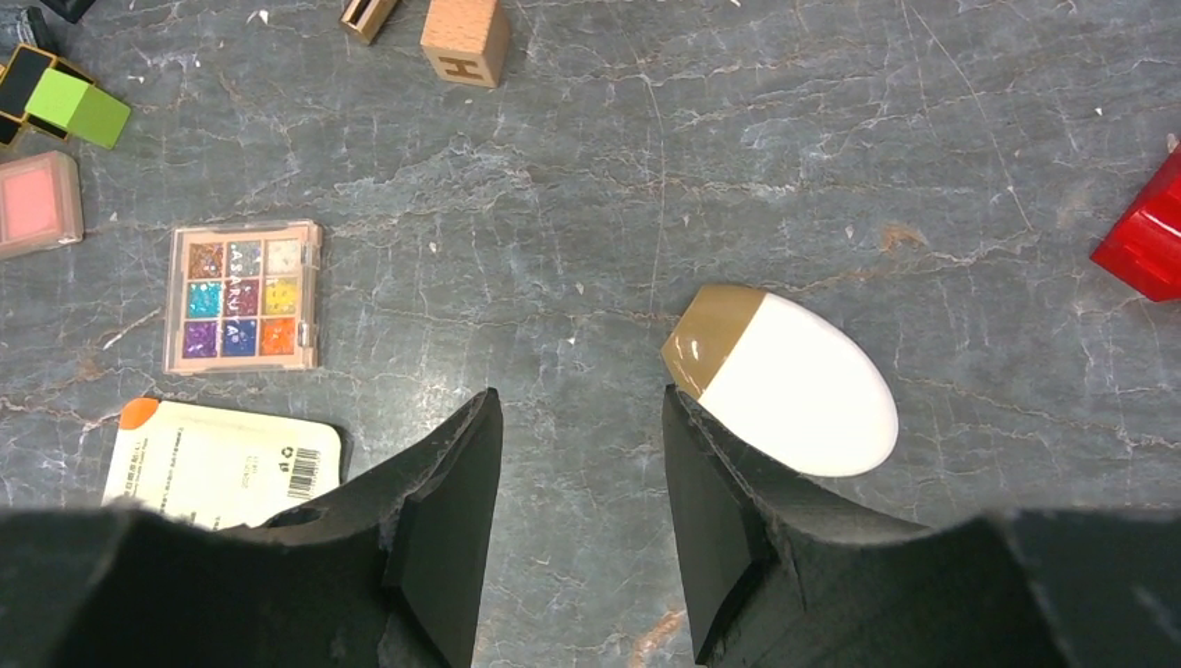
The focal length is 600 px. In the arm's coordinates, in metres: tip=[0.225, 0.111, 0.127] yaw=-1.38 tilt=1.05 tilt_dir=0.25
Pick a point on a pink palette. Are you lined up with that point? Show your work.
Pink palette: pixel (38, 180)
Spot straight below the gripper: (610, 415)
Error right in the image ≈ -0.281 m
Error up in the image ≈ 0.114 m
Image right, in the arm's axes = (cos(yaw), sin(yaw)) = (cos(-1.38), sin(-1.38)) = (0.190, -0.982)
Image up, in the arm's axes = (-sin(yaw), cos(yaw)) = (0.982, 0.190)
Move = error right * image right + error up * image up = -0.281 * (0.190, -0.982) + 0.114 * (0.982, 0.190) = (0.059, 0.298) m
New position = tip + move = (0.225, 0.111) + (0.059, 0.298) = (0.284, 0.409) m
Length of the move = sqrt(0.059^2 + 0.298^2) = 0.304 m
Lined up (within 0.02 m)? 0.304 >= 0.02, so no
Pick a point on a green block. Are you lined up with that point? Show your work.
Green block: pixel (67, 103)
Spot straight below the gripper: (610, 415)
Error right in the image ≈ -0.257 m
Error up in the image ≈ 0.146 m
Image right, in the arm's axes = (cos(yaw), sin(yaw)) = (cos(-1.38), sin(-1.38)) = (0.190, -0.982)
Image up, in the arm's axes = (-sin(yaw), cos(yaw)) = (0.982, 0.190)
Move = error right * image right + error up * image up = -0.257 * (0.190, -0.982) + 0.146 * (0.982, 0.190) = (0.095, 0.280) m
New position = tip + move = (0.225, 0.111) + (0.095, 0.280) = (0.320, 0.391) m
Length of the move = sqrt(0.095^2 + 0.280^2) = 0.296 m
Lined up (within 0.02 m)? 0.296 >= 0.02, so no
